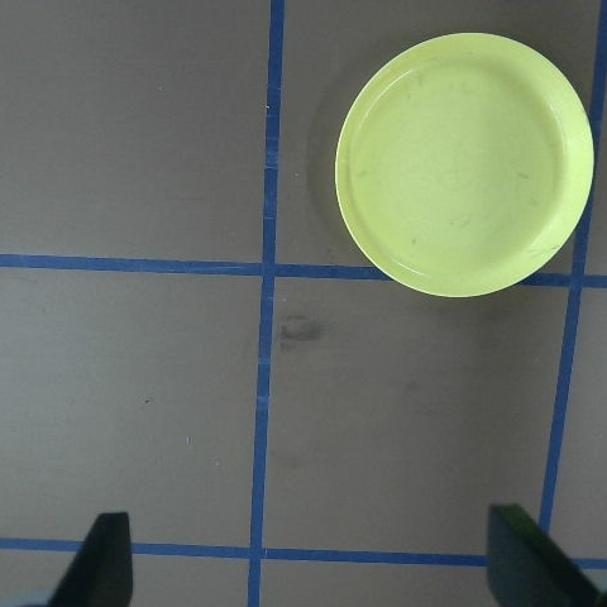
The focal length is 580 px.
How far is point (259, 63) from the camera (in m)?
0.426
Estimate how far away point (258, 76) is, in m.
0.427
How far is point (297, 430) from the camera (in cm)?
47.4
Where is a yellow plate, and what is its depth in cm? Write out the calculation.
Location: (464, 151)
Endpoints: (464, 33), (464, 295)
Apparent size = 295 - 33 = 262 px
Actual size ≈ 18.5 cm
Distance = focal length · actual size / apparent size = 580 · 18.5 / 262 = 41.0 cm
